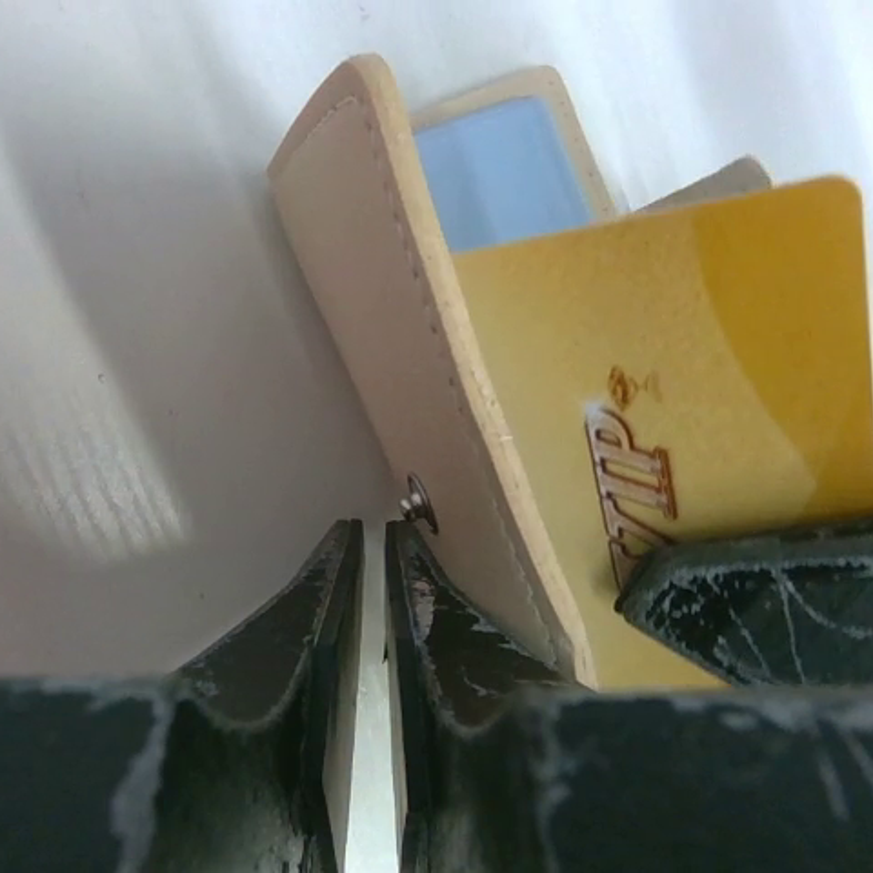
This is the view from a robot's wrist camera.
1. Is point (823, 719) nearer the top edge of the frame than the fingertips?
No.
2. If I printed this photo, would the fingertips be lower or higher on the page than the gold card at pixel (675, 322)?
In the photo, the fingertips appear lower than the gold card at pixel (675, 322).
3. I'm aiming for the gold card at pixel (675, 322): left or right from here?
My answer: right.
